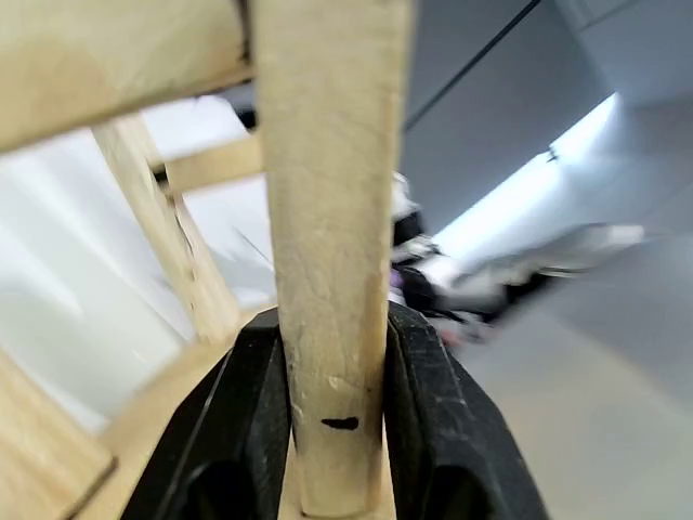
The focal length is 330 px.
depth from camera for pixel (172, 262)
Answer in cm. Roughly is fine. about 25cm
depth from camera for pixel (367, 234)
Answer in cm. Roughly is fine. about 6cm
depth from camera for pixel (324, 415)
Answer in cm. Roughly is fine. about 7cm
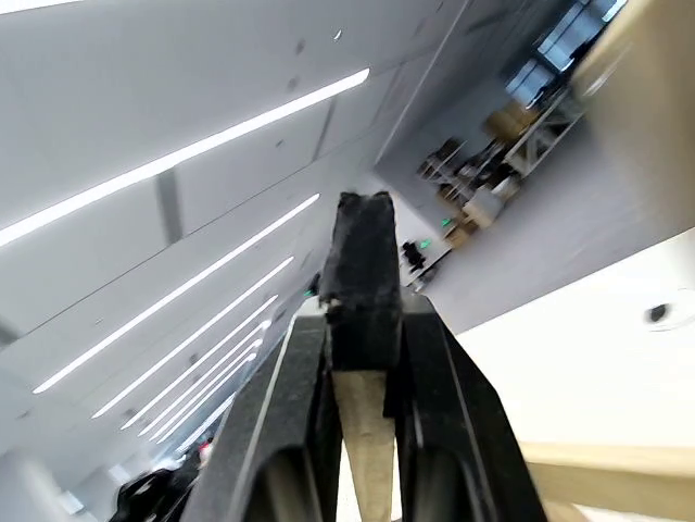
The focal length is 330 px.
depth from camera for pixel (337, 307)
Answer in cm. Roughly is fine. about 6cm
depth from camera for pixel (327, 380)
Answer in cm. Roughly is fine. about 7cm
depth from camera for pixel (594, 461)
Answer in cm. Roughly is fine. about 11cm
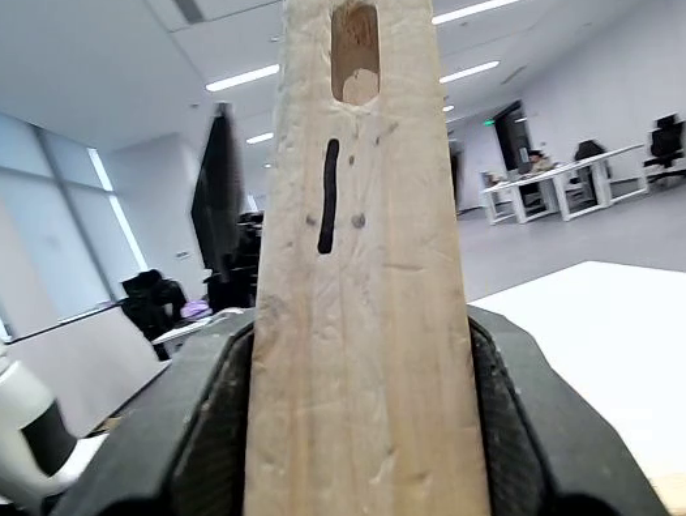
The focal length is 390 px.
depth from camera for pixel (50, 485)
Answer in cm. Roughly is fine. about 30cm
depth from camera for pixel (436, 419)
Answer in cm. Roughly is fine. about 6cm
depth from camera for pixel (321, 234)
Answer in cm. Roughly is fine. about 8cm
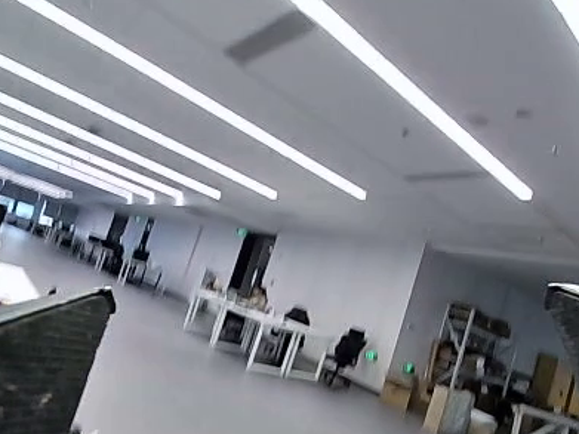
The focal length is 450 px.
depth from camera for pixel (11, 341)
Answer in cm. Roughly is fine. about 7cm
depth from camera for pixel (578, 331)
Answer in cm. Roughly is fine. about 8cm
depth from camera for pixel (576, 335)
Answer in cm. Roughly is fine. about 8cm
